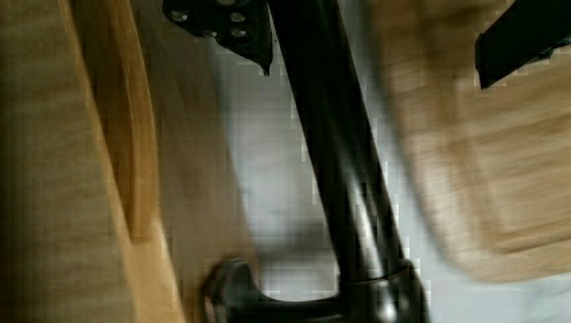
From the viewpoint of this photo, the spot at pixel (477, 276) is 0.20 metres away.
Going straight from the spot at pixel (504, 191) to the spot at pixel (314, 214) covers 0.09 metres.
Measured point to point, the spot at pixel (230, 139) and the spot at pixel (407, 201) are 0.10 metres apart.
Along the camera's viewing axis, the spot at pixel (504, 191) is 0.20 metres out.
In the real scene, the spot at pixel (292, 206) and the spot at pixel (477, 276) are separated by 0.10 metres, point to point.
